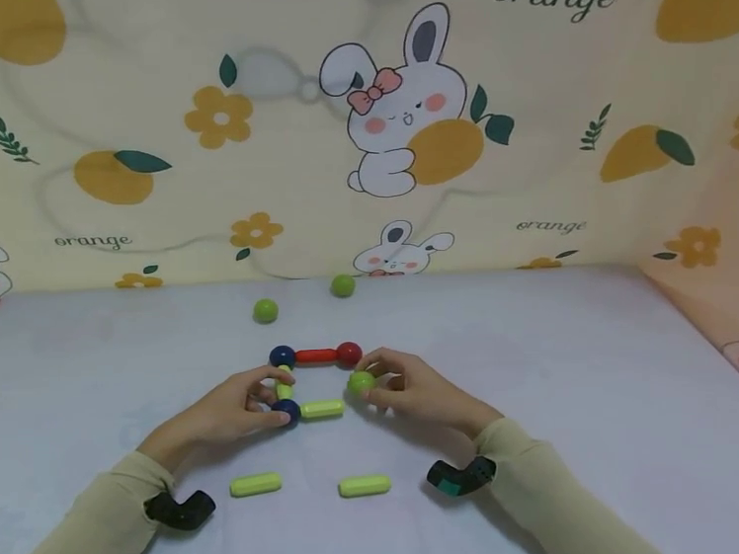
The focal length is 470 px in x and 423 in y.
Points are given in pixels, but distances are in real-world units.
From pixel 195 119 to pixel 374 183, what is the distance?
22.3cm

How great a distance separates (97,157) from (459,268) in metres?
0.54

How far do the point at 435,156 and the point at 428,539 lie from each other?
440 millimetres

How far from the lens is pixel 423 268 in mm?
754

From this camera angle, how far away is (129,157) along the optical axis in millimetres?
474

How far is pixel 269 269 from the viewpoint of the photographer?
2.282 feet

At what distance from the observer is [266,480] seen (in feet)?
1.57

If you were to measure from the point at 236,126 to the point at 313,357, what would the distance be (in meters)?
0.32

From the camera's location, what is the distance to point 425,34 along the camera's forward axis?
440 mm

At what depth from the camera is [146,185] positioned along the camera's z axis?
509 millimetres

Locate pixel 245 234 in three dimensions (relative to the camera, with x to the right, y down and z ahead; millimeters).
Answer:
(-167, -65, 621)

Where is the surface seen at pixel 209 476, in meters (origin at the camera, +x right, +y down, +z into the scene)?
(-0.169, 0.235, 0.479)

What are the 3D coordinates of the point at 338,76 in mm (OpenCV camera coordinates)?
(-31, -215, 459)

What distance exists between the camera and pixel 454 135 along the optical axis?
0.54m

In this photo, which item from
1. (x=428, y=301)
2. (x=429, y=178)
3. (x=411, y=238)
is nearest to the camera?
(x=429, y=178)

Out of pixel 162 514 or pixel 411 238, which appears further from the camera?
pixel 411 238

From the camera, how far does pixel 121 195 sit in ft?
1.67

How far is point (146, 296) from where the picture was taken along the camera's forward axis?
66.9 centimetres

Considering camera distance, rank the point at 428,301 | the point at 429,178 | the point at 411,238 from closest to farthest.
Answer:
the point at 429,178
the point at 411,238
the point at 428,301

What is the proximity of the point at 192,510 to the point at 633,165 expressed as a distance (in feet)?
2.14

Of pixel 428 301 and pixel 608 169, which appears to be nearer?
pixel 608 169

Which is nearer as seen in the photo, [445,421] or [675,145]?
[445,421]

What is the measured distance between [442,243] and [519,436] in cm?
32.3
